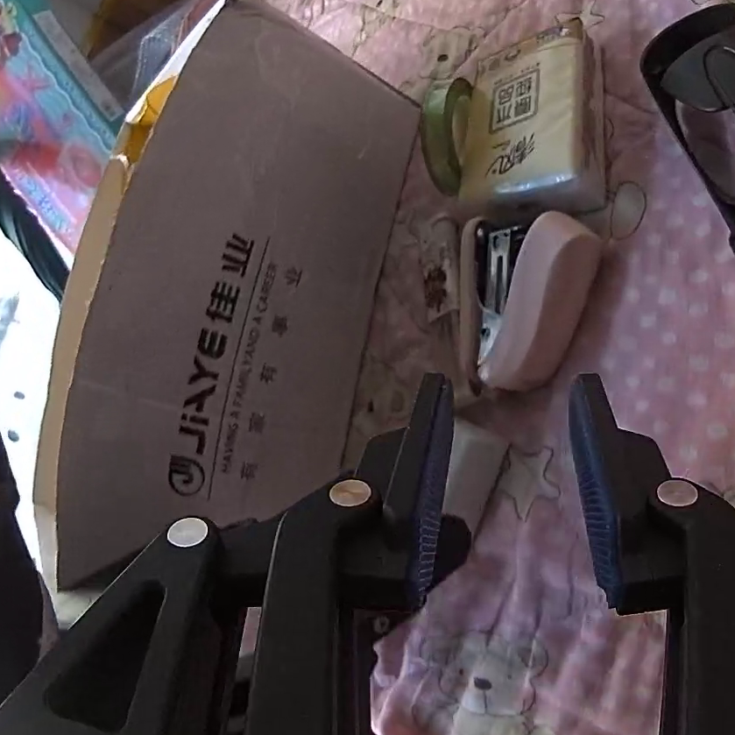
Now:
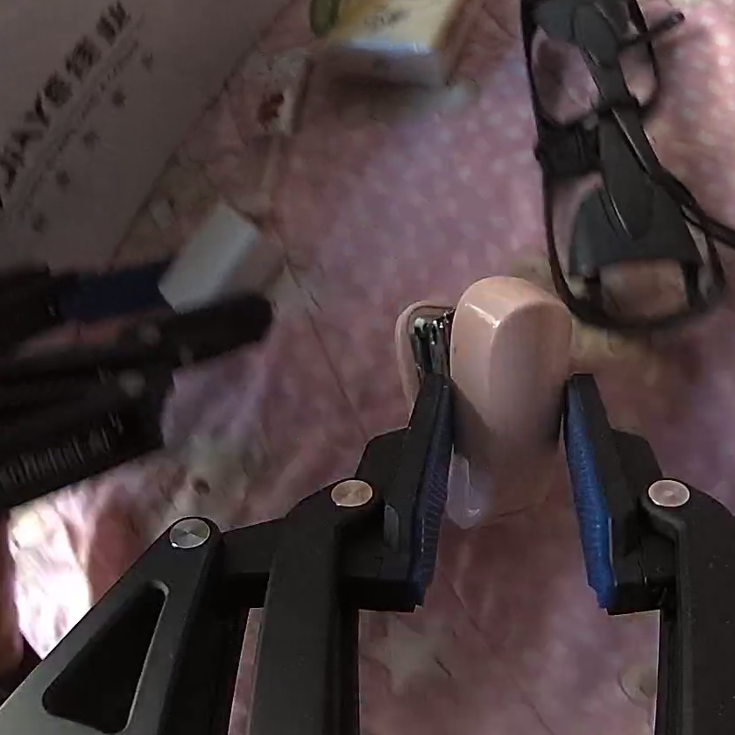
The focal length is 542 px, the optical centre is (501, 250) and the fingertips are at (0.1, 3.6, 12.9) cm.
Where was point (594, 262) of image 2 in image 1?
out of view
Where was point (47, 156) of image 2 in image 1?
[228, 406]
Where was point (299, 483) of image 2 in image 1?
[582, 666]
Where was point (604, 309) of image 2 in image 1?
out of view
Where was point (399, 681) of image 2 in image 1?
out of view
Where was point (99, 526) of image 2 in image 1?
[387, 732]
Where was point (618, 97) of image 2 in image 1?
out of view
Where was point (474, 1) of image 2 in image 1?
[594, 92]
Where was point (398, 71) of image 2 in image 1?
[549, 206]
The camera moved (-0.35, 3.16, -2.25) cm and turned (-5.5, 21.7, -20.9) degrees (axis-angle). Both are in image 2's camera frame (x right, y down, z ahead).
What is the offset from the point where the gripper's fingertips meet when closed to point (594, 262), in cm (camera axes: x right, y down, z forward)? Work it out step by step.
Match in image 1: out of view, so can't triangulate
Depth by eye ≈ 14.1 cm
Right of the camera = (x − centre x) × depth / focal length = (594 − 501) × 14.1 / 542 = 2.4 cm
Down from the camera = (y − centre y) × depth / focal length = (262 − 250) × 14.1 / 542 = 0.3 cm
From the fingertips = (right, down, depth) − fingertips = (2.4, 0.3, 14.1) − (0.1, 3.6, 12.9) = (2.3, -3.3, 1.2) cm
If I closed now, would that point be between the fingertips? no
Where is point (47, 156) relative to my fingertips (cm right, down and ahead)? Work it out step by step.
Match in image 1: (228, 406)
Lens distortion: too large to triangulate
Depth by eye ≈ 15.6 cm
Right of the camera ≈ -18.1 cm
Down from the camera ≈ -3.8 cm
From the fingertips = (right, down, depth) − fingertips = (-18.1, -3.8, 15.6) − (0.1, 3.6, 12.9) = (-18.2, -7.4, 2.7) cm
If I closed now, would that point be between the fingertips? no
